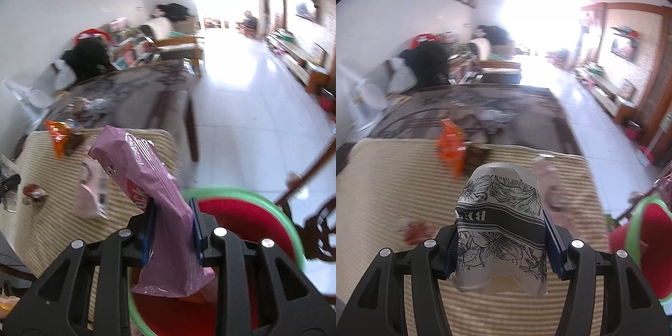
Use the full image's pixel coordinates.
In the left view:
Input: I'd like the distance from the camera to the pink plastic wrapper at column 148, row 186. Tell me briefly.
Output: Looks like 98 mm.
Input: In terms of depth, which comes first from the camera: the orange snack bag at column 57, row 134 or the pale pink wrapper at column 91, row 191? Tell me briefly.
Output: Should be the pale pink wrapper.
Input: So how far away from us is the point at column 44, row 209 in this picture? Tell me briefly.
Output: 313 mm or so.
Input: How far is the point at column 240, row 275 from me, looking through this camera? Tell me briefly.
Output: The depth is 47 mm.
